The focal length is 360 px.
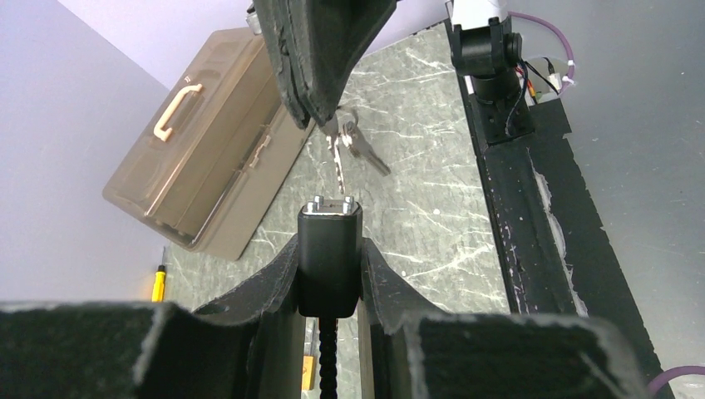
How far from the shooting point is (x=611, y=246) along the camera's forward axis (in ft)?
1.374

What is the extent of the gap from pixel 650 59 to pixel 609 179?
198 mm

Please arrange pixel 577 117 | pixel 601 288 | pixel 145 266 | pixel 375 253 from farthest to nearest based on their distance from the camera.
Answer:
pixel 145 266 > pixel 577 117 > pixel 601 288 > pixel 375 253

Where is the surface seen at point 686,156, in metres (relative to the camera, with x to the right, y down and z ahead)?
(0.400, -0.054, 0.424)

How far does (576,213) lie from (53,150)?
886mm

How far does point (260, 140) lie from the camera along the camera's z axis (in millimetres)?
677

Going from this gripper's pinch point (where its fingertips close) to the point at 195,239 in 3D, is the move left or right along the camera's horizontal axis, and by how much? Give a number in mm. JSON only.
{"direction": "left", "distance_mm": 264}

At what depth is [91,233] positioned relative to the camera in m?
0.699

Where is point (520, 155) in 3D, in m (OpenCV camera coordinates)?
(0.248, -0.067, 0.523)

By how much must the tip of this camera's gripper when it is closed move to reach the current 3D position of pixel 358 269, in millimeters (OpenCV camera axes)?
(8, 3, -43)

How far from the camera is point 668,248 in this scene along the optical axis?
39.3cm

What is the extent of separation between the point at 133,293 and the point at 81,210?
0.195 metres

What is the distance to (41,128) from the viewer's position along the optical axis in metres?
0.664

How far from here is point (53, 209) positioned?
2.136 ft

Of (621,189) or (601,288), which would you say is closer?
(601,288)

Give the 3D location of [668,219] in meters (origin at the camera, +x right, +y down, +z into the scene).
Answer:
(0.361, 0.021, 0.405)

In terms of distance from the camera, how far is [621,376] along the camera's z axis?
31mm

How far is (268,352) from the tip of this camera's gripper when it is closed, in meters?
0.077

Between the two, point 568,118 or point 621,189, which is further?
point 568,118

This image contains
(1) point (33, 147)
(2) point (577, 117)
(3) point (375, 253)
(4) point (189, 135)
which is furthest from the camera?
(1) point (33, 147)

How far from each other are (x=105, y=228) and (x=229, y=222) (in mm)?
283

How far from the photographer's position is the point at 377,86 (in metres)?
0.746

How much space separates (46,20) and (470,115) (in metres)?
0.850

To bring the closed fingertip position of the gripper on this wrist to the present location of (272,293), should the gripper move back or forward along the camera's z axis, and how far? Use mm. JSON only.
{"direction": "back", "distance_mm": 62}

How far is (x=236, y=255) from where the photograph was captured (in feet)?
2.288

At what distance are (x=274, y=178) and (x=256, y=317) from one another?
67.0 centimetres
